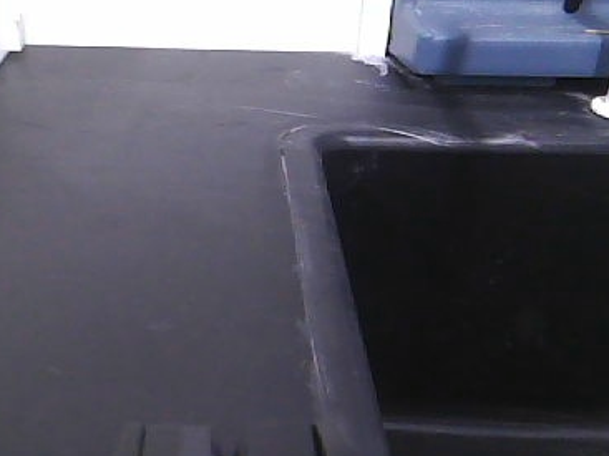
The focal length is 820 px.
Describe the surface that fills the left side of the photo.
It is a smooth, dark, nearly black countertop with a few light marks.
distance from camera to the point at x=47, y=35?
0.778 m.
What's the depth of the black sink @ x=521, y=310 in this frame?
0.693 m.
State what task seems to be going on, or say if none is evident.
no clear task is evident
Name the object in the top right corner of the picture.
a blue plastic-looking object
closest to cam between the point at x=78, y=199 and the point at x=347, y=208?
The point at x=78, y=199.
